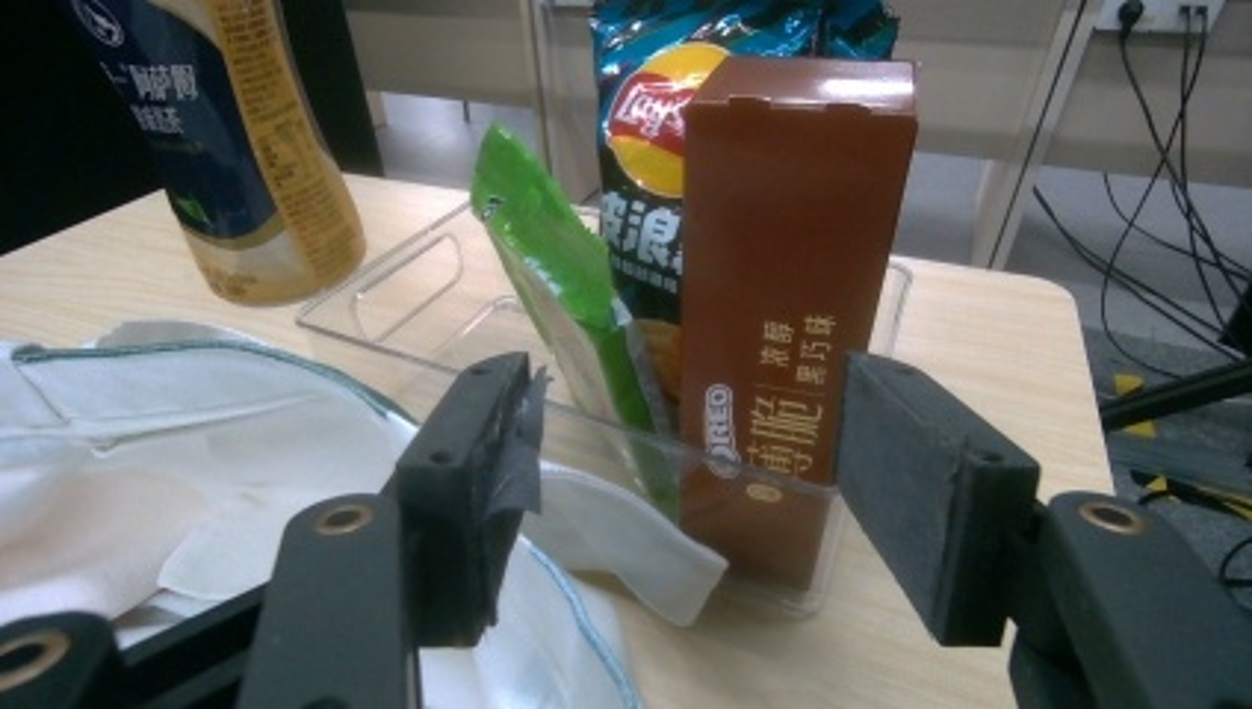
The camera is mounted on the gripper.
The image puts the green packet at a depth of 8.1 in.
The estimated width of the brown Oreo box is 2.0 in.
